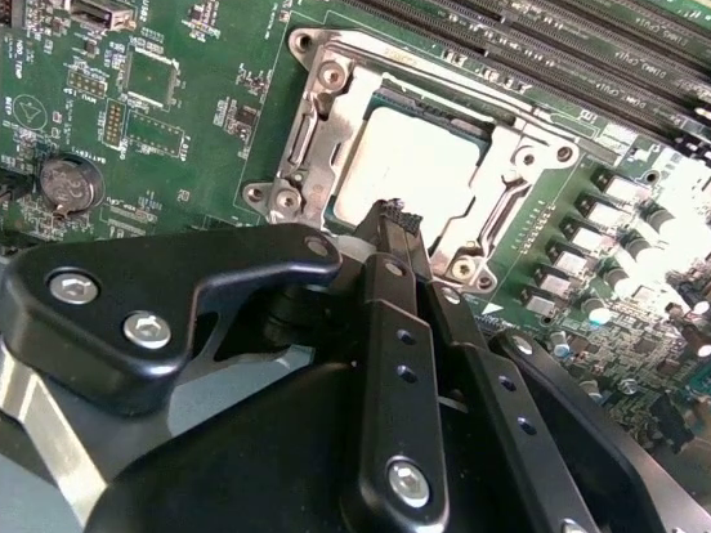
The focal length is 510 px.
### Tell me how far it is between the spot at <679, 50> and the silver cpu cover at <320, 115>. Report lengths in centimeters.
approx 11.1 centimeters

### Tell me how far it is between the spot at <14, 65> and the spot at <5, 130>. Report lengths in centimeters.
approx 2.5 centimeters

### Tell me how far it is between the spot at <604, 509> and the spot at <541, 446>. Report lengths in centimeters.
approx 2.5 centimeters

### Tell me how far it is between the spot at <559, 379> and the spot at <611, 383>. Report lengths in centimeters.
approx 13.2 centimeters

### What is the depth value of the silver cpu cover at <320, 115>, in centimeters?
Close to 16.9 centimeters.

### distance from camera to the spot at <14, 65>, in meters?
Depth: 0.172 meters.

